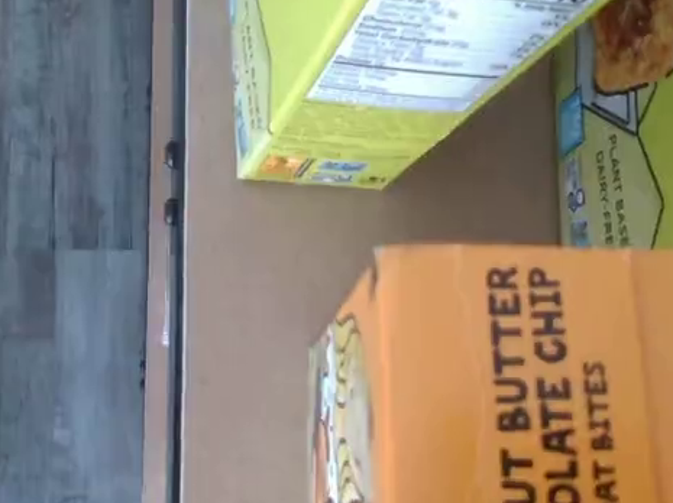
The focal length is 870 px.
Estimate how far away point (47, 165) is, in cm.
100.1
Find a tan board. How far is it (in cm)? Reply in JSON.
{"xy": [269, 317], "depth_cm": 26.9}
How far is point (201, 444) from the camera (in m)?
0.26
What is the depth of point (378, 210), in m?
0.28
